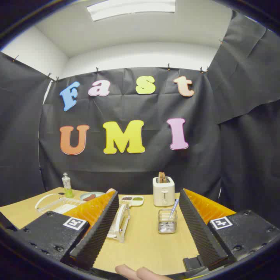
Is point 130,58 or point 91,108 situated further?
point 130,58

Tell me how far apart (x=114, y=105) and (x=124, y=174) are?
28.36 inches

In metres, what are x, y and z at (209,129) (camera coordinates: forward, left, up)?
(1.022, -0.641, 0.118)

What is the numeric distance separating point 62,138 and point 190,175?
126.6cm

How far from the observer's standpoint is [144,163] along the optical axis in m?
1.025

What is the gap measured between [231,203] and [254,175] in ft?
1.275

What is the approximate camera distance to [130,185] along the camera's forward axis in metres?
0.991

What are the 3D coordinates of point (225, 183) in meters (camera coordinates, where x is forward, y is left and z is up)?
(0.845, -0.744, -0.431)

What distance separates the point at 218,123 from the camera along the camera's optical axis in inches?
39.60

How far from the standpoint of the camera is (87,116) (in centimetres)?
110.5

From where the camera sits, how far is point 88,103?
112.5 cm

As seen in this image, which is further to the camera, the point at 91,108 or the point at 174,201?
the point at 91,108

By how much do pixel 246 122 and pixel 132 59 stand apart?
1.454m

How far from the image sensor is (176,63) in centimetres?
119.2

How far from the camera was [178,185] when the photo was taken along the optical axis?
99.0 centimetres

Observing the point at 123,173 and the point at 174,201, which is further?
the point at 123,173

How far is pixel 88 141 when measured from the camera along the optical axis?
1071 millimetres
